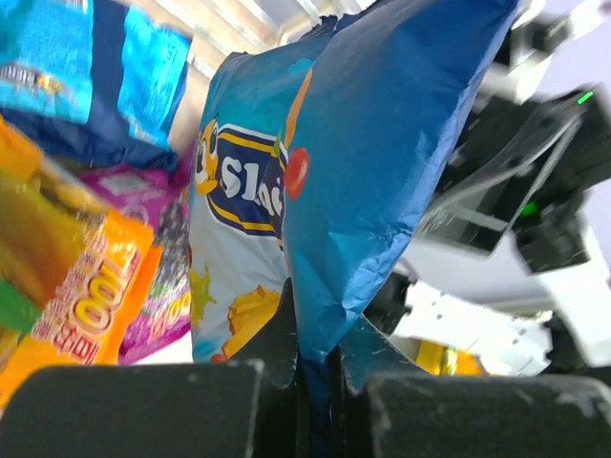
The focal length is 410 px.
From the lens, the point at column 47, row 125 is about 34 cm away.
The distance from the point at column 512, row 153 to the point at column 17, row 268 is 30 cm.
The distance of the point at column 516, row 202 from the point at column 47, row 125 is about 36 cm.
